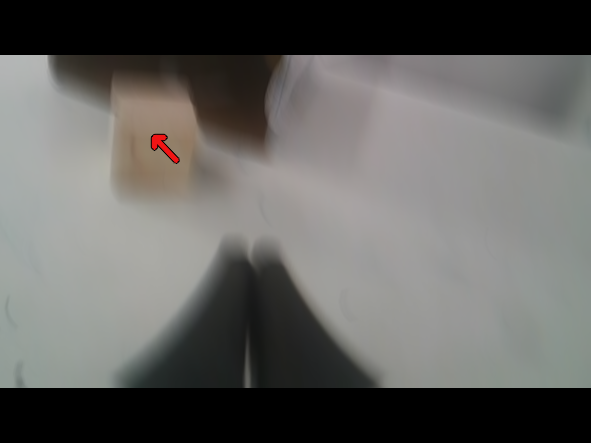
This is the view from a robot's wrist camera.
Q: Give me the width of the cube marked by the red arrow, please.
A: 6.2 cm
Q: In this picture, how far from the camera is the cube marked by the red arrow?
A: 38.0 cm
